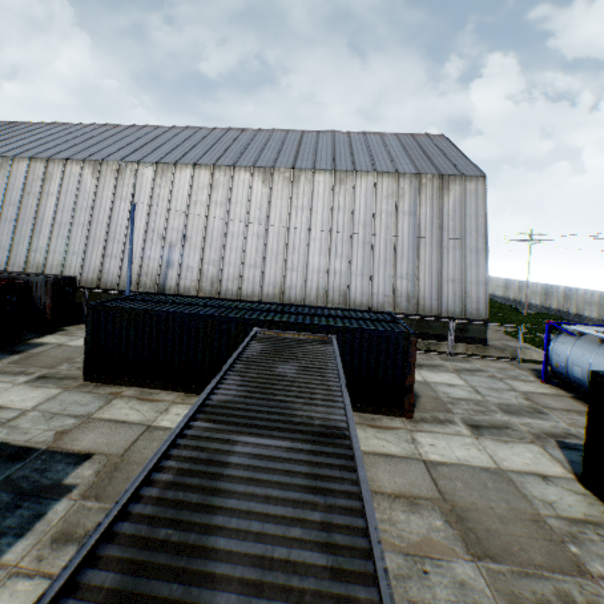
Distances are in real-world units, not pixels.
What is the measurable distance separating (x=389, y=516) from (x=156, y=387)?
378 inches

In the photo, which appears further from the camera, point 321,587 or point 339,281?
point 339,281

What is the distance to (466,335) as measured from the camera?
28376 millimetres

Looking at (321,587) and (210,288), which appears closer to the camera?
(321,587)

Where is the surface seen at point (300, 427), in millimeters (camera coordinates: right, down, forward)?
(-62, 1850, 6655)

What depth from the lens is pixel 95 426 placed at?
12.4m

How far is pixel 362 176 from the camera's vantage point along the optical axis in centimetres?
2940

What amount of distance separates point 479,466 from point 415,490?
8.83ft

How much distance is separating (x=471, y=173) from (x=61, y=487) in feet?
96.4

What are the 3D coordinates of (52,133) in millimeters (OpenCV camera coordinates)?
(-23276, -15728, 36217)

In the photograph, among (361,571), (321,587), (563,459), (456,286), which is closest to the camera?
(321,587)

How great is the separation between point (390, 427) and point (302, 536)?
36.3ft

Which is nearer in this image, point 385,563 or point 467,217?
point 385,563

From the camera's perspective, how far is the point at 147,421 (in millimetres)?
13186

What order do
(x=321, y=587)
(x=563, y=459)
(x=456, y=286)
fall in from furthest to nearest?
(x=456, y=286), (x=563, y=459), (x=321, y=587)

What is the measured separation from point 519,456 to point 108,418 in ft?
40.4

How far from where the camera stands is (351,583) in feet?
12.3

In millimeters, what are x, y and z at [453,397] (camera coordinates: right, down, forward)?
(6082, 3767, 18681)

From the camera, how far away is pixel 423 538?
9.32 metres

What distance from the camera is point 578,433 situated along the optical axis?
16095 millimetres

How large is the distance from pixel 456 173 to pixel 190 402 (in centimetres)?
2392

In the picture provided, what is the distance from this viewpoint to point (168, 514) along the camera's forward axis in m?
4.27

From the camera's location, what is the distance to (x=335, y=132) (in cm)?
3962
